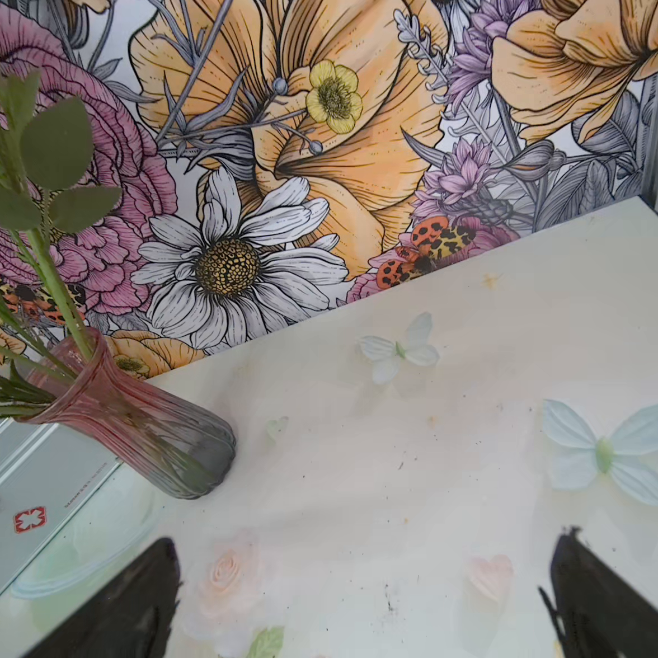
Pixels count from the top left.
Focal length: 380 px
Operator: Measured only along the gripper's pointing direction, how far away from the fingertips is the back vase @ <137, 417>? [centimeters]
Robot: 25.4
Operator: Lateral offset direction of the back vase @ <137, 417> relative to the TCP: left or right?
Robot: left
